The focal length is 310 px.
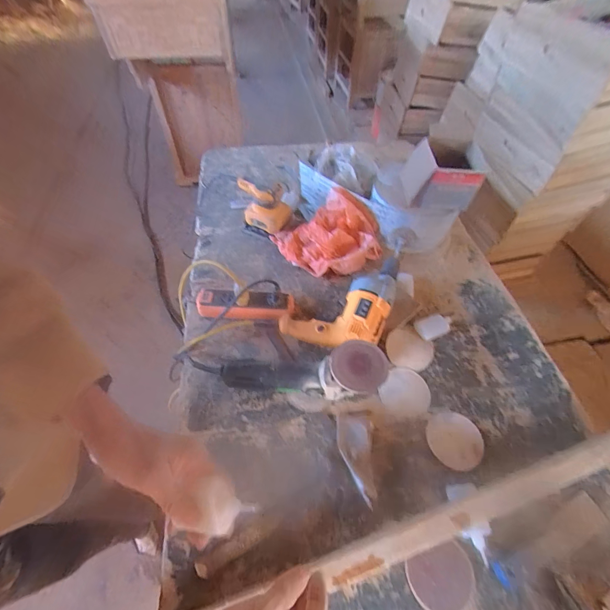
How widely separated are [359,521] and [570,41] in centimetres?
133.7

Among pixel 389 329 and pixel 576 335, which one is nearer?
pixel 389 329

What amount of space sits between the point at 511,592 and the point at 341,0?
9.402 feet

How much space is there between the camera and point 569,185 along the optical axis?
106.2 centimetres

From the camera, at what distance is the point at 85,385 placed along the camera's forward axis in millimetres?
285

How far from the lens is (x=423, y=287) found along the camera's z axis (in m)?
0.743

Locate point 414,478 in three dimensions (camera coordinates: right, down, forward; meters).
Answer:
(0.179, 0.284, 0.509)

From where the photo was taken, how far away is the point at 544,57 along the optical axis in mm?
959

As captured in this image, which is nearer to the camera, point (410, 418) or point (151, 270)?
point (410, 418)

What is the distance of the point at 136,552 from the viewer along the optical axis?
916mm

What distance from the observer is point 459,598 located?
422 mm

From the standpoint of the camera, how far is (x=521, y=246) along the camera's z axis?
1.325 m

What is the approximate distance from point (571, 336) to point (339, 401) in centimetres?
132.8

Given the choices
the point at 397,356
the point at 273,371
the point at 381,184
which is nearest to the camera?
the point at 273,371

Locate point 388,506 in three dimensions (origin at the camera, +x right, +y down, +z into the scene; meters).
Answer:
(0.131, 0.314, 0.483)

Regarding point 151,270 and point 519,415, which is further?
point 151,270

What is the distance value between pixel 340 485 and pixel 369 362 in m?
0.198

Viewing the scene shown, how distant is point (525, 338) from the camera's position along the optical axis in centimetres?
66.5

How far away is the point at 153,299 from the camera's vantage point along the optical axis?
4.894 ft

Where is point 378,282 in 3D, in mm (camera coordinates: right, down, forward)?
(151, -47, 642)

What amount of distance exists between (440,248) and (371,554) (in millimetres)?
661

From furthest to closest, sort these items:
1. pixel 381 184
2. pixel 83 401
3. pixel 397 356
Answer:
pixel 381 184 > pixel 397 356 > pixel 83 401

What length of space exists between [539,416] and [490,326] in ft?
0.640
